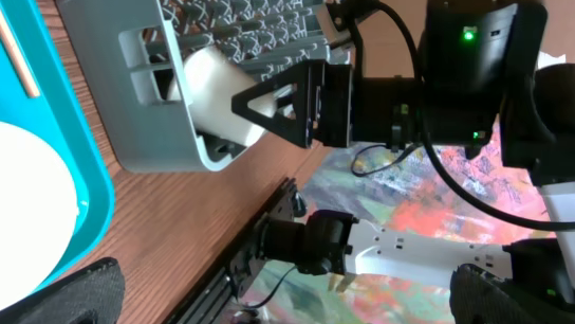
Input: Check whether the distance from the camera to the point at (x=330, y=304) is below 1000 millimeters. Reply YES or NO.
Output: NO
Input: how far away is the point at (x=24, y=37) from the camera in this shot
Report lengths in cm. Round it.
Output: Roughly 25 centimeters from the viewpoint.
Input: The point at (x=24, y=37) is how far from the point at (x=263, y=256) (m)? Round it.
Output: Close to 0.40 meters.
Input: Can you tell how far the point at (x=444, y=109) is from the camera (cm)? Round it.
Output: Roughly 26 centimeters from the viewpoint.
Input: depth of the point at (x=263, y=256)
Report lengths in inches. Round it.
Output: 21 inches.
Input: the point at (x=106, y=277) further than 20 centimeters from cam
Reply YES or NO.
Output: NO
